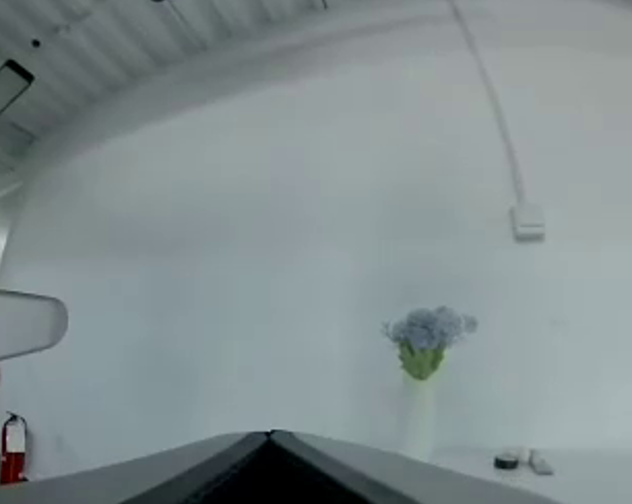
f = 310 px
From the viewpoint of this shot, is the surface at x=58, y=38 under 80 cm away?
No.

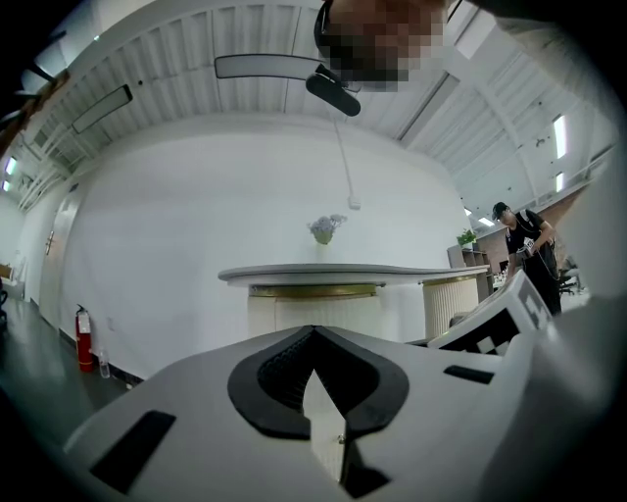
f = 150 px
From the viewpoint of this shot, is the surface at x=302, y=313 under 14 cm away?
No.

